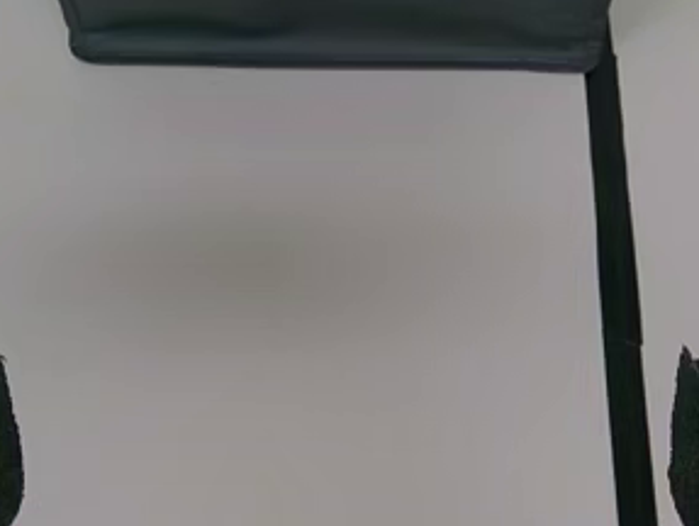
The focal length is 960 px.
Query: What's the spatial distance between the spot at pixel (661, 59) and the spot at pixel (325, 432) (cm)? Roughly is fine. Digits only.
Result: 29
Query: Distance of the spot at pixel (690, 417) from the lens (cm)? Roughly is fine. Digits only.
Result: 11
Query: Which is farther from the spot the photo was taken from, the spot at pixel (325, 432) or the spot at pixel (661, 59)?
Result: spot at pixel (661, 59)
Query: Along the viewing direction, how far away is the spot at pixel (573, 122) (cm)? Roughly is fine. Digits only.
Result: 52
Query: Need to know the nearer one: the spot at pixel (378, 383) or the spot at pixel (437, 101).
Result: spot at pixel (378, 383)
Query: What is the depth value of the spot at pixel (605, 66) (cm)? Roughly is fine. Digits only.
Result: 54
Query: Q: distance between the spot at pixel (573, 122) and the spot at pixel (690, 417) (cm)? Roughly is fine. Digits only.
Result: 43
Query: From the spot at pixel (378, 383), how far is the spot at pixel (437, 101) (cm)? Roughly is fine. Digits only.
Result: 17
